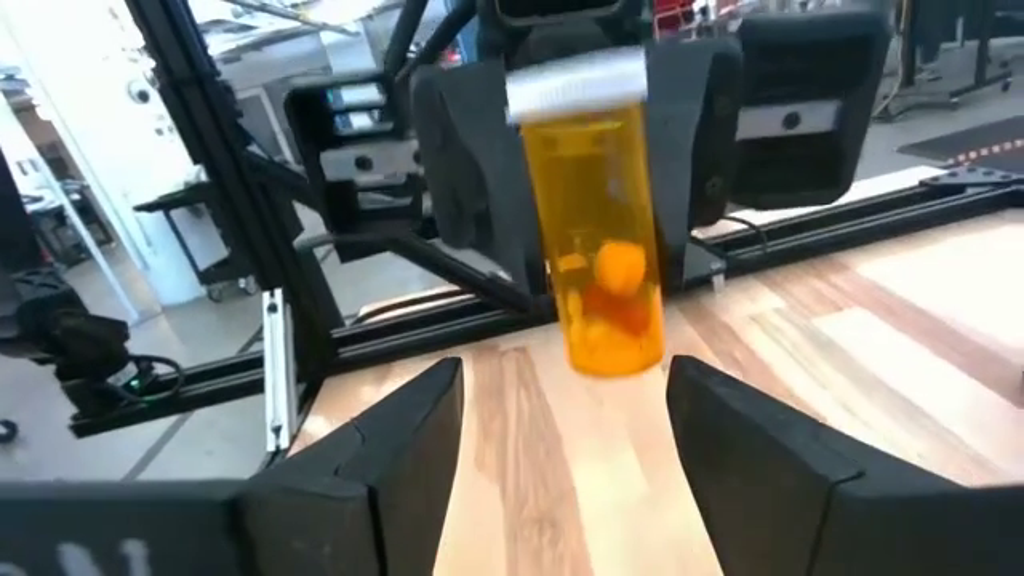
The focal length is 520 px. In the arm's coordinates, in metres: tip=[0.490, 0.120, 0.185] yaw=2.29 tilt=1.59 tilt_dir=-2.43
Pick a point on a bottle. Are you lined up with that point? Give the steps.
Bottle: at (596, 240)
Spot straight below the gripper: (568, 378)
Error right in the picture ≈ 0.012 m
Error up in the picture ≈ 0.000 m
Picture right, in the arm's axes = (cos(yaw), sin(yaw)) = (cos(2.29), sin(2.29)) = (-0.659, 0.752)
Picture up, in the arm's axes = (-sin(yaw), cos(yaw)) = (-0.752, -0.659)
Move = error right × picture right + error up × picture up = 0.012 × (-0.659, 0.752) + 0.000 × (-0.752, -0.659) = (-0.008, 0.009) m
Goal = tip + move = (0.490, 0.120) + (-0.008, 0.009) = (0.482, 0.129) m
Length of the move = √((-0.008)² + 0.009²) = 0.012 m
Lined up (within 0.02 m)? 0.012 < 0.02, so yes
